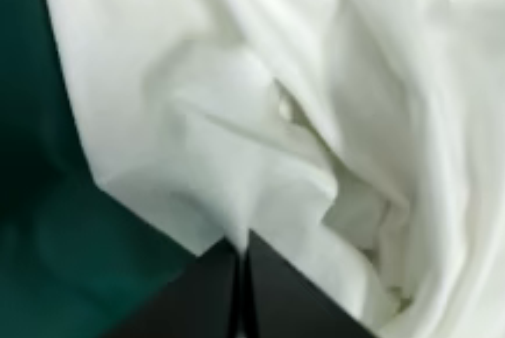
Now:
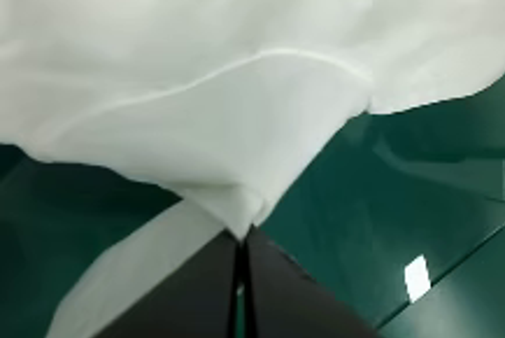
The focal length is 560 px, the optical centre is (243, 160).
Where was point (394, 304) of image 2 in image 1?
out of view
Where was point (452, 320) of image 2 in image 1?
out of view
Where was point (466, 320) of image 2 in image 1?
out of view
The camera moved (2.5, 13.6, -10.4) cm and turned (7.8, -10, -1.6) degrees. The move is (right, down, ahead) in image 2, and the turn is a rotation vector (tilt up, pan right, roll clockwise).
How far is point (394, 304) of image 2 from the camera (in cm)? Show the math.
In image 1: out of view, so can't triangulate
Estimated depth ≈ 45.2 cm
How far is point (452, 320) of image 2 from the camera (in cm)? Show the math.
In image 1: out of view, so can't triangulate
Estimated depth ≈ 48.8 cm
